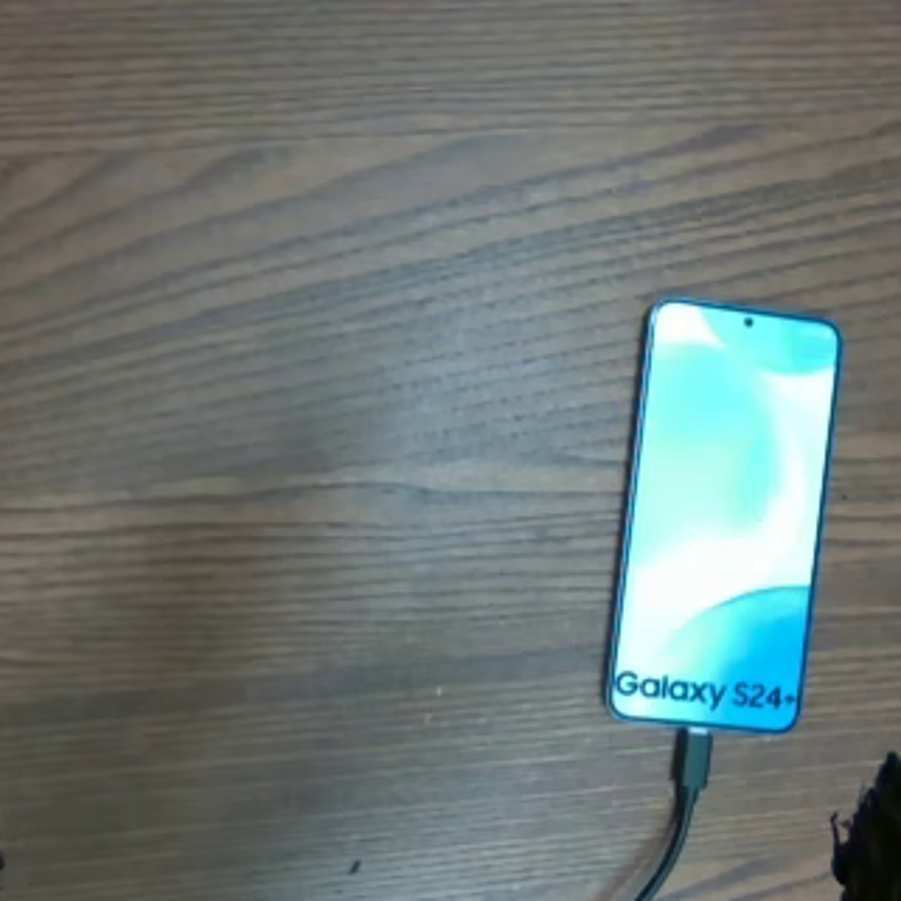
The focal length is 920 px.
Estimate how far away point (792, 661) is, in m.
0.34
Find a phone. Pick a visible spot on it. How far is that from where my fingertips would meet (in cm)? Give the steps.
Where the fingertips would meet: pixel (426, 829), depth: about 9.5 cm
Phone: pixel (742, 363), depth: about 34.0 cm
Ahead = object depth - fingertip depth = 34.0 - 9.5 = 24.5 cm
Right of the fingertips: about 11.5 cm
Down from the fingertips: about -8.7 cm
Total distance = sqrt(ahead^2 + right^2 + down^2) = sqrt(24.5^2 + 11.5^2 + (-8.7)^2) = 28.4 cm
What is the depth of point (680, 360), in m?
0.34
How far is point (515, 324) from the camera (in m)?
0.34
